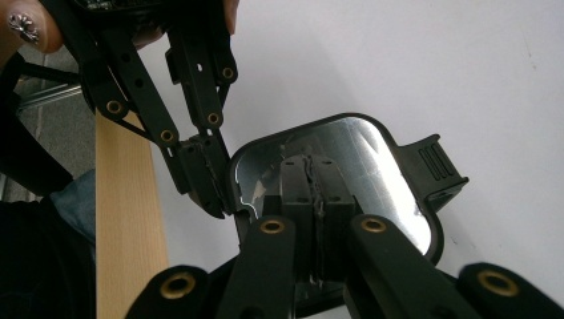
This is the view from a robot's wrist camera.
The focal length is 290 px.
Determine whether point 257,223 is positioned at a distance of less than 6 inches from the camera. yes
Which is closer to where the photo was taken from, point 196,41 or the mirrored lid @ 369,172? the mirrored lid @ 369,172
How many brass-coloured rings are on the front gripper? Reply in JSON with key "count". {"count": 4}
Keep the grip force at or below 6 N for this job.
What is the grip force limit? The grip force limit is 6 N.
I'd like to know the distance between the mirrored lid @ 369,172 and point 347,205. about 1 inch
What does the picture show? Two black grippers are at a black-rimmed, mirror-like object with a side tab on a white table, with a person's hand at the upper left.
What margin of depth does point 482,162 have over point 107,47? about 4 inches
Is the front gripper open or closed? It is closed.
